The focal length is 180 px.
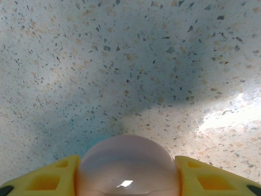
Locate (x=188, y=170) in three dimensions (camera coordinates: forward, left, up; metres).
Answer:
(0.074, -0.024, -0.030)

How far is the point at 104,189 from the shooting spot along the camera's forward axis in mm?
71

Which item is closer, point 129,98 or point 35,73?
point 129,98

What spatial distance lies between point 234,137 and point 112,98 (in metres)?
0.09

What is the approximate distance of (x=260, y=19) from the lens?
7.9 centimetres

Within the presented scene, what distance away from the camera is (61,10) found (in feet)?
0.37

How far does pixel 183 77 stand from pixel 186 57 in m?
0.01

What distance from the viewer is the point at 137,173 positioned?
7.2 cm

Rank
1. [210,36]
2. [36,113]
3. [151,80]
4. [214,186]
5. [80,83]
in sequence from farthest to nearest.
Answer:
[36,113]
[80,83]
[151,80]
[210,36]
[214,186]

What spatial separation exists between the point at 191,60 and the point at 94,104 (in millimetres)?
81

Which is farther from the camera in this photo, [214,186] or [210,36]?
[210,36]

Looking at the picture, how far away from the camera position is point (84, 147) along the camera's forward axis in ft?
0.60

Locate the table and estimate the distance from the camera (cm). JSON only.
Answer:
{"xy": [116, 57], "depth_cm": 11.5}

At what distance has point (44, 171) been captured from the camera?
7.2cm

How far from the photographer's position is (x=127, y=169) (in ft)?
0.24

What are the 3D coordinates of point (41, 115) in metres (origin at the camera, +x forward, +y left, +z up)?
(0.182, 0.093, -0.018)

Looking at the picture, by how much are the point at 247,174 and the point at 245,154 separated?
1.9 centimetres

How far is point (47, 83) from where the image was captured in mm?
153
